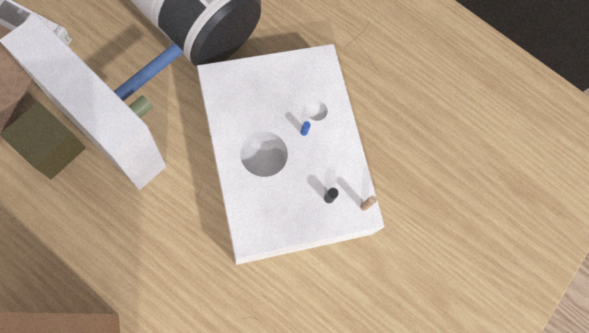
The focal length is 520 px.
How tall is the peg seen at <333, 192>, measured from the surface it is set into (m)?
approximately 0.02 meters

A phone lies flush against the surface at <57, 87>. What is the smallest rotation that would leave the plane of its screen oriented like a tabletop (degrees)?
approximately 0 deg

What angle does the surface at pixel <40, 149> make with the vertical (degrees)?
approximately 90 deg

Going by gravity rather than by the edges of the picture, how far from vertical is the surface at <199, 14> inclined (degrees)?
approximately 61 deg

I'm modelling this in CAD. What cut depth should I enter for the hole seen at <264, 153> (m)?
approximately 0.03 meters

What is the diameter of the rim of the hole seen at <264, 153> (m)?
approximately 0.04 meters

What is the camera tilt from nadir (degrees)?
approximately 17 deg

